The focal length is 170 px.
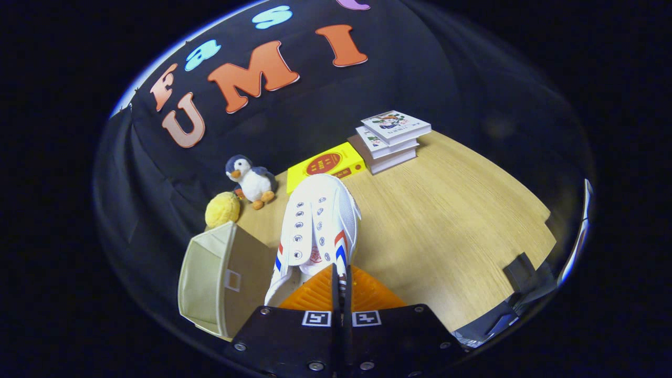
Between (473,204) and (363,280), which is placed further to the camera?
(473,204)

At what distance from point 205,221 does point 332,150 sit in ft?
3.205

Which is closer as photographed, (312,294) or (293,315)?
(293,315)

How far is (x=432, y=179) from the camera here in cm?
39.3

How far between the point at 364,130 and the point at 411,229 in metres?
0.458

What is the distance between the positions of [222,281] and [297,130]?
0.714 meters

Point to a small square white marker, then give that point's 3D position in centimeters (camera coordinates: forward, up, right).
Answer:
(316,318), at (6.1, -6.6, -1.2)

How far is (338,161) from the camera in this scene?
53.5 cm

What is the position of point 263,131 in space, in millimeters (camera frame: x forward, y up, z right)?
(673, 334, -356)

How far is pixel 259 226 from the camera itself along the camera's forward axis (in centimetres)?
47.4

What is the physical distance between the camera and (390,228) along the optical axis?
0.329 m

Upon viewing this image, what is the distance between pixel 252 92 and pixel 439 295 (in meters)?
0.934

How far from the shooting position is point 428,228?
29.6 centimetres

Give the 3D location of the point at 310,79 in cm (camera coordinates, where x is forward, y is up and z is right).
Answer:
(55.3, 55.7, -13.3)

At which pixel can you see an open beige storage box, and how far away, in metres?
(210,278), 0.292 metres

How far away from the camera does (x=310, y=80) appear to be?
0.556 meters

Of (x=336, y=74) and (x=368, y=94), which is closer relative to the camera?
(x=336, y=74)

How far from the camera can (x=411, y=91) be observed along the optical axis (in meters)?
0.633

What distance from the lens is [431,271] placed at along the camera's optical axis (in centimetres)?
22.9
